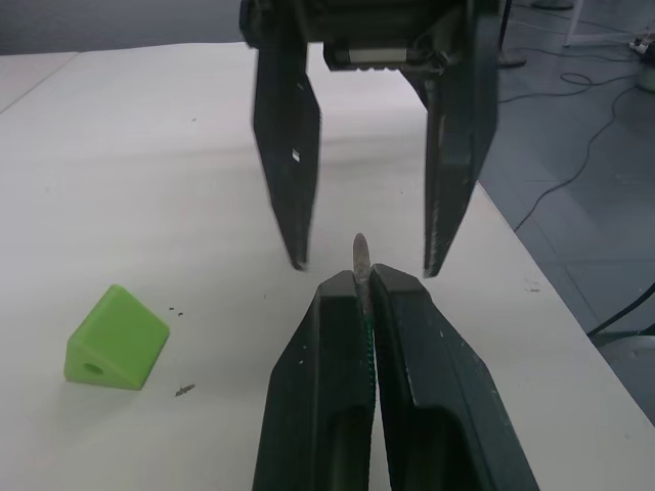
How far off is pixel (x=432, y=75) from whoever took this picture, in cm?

~12.0 cm

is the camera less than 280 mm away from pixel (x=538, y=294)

yes

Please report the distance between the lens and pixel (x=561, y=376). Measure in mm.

~154 mm

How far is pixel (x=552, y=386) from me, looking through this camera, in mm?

~151 mm

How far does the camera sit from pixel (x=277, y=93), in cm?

~11.1 cm

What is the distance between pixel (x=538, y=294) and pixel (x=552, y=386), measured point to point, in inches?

~1.9 in

